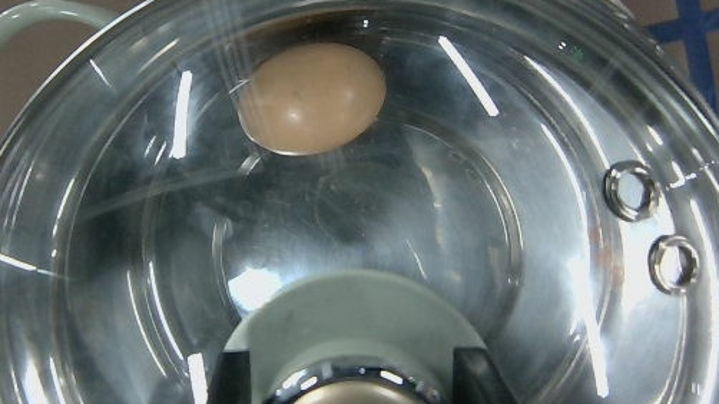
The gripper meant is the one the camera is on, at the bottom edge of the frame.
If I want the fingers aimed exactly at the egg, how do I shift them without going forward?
0.7 cm left, then 6.9 cm up
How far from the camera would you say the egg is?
around 24.9 cm
